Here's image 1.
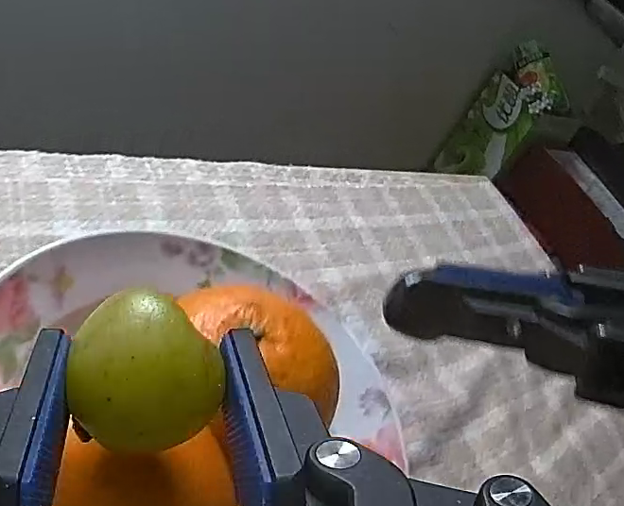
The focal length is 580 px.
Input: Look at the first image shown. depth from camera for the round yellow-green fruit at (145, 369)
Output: 99 mm
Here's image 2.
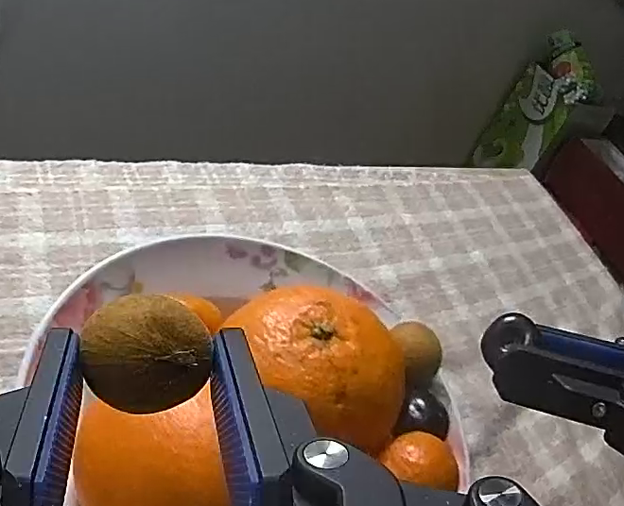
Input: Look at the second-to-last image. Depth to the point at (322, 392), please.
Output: 195 mm
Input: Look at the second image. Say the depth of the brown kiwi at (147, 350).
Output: 107 mm
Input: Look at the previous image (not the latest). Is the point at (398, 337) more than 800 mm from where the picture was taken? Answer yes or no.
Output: no
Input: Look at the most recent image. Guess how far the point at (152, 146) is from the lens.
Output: 667 mm
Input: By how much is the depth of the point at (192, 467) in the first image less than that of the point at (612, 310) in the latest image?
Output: 299 mm
